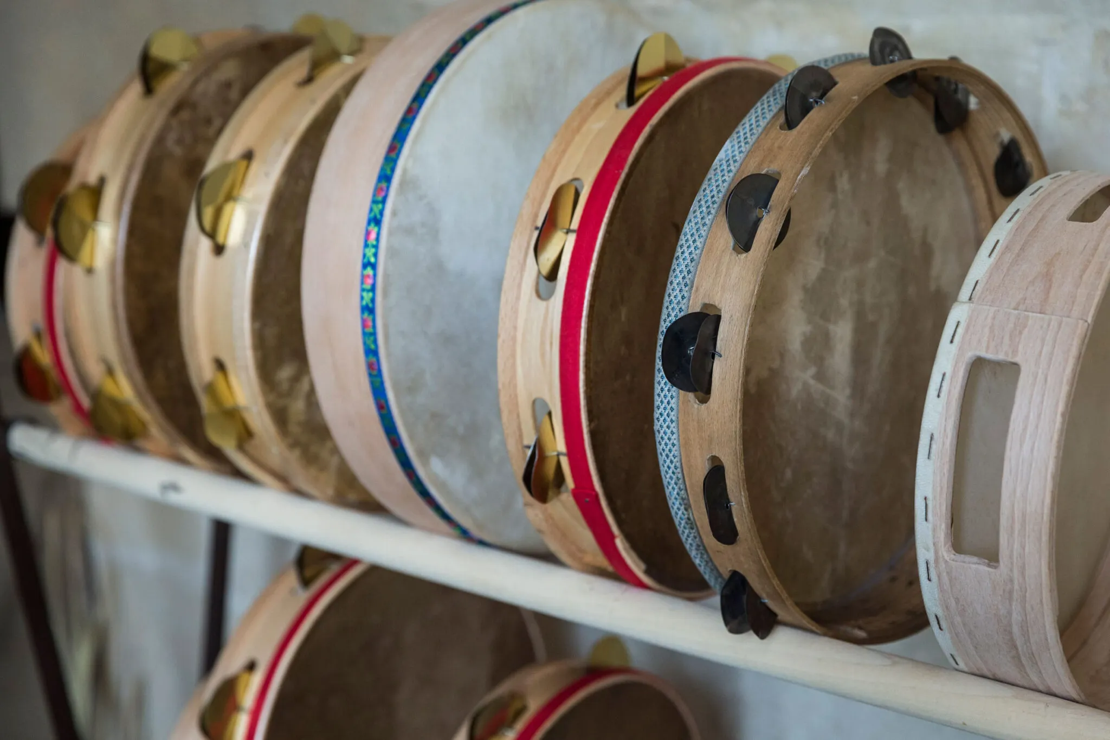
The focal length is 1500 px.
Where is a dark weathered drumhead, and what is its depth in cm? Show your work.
Position in the image: (853, 361)
Edge pixels: (823, 623), (889, 94)
Apparent span = sqrt((889 - 823)^2 + (623 - 94)^2) = 533 px
Physical span ≈ 29.1 cm
Depth = focal length * physical span / apparent span = 1500 * 29.1 / 533 = 81.9 cm
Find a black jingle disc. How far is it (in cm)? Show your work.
Position in the image: (690, 352)
Edge pixels: (685, 391), (697, 311)
Apparent span = sqrt((697 - 685)^2 + (391 - 311)^2) = 81 px
Physical span ≈ 3.8 cm
Depth = focal length * physical span / apparent span = 1500 * 3.8 / 81 = 70.4 cm
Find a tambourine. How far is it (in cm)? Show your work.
Position in the image: (824, 330)
Edge pixels: (757, 632), (895, 33)
Apparent span = sqrt((895 - 757)^2 + (632 - 33)^2) = 615 px
Physical span ≈ 32.8 cm
Depth = focal length * physical span / apparent span = 1500 * 32.8 / 615 = 80.0 cm
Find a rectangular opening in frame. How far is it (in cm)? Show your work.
Position in the image: (981, 457)
Edge pixels: (973, 555), (992, 360)
Apparent span = sqrt((992 - 973)^2 + (555 - 360)^2) = 196 px
Physical span ≈ 9.0 cm
Depth = focal length * physical span / apparent span = 1500 * 9.0 / 196 = 68.9 cm
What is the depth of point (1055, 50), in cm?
89.9
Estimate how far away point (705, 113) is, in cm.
83.3
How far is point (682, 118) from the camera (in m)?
0.814
